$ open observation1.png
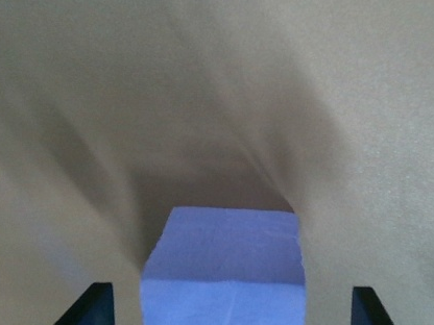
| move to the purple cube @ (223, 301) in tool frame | Left: 0.00 m, up: 0.01 m and back: 0.02 m |
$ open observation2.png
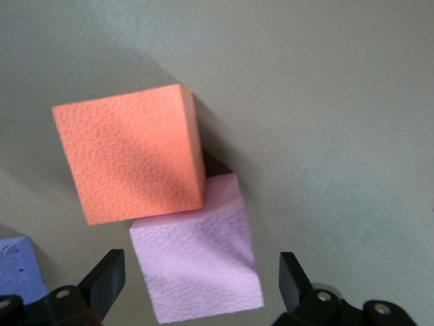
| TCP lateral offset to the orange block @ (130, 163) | Left: 0.03 m |
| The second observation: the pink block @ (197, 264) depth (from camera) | 0.13 m |
